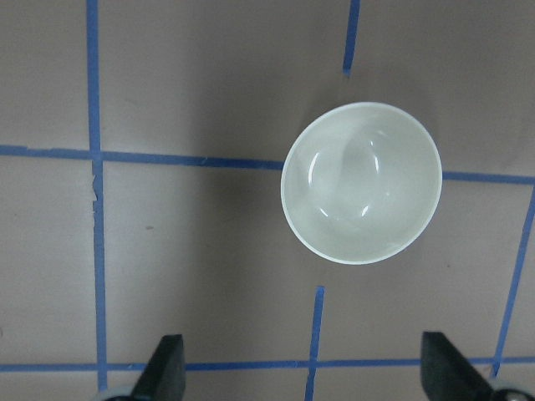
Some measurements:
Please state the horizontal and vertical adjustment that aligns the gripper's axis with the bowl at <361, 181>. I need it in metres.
right: 0.09, then up: 0.05
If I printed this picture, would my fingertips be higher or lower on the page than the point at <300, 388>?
higher
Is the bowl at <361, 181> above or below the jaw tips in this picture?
above
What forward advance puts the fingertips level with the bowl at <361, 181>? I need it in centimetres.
29
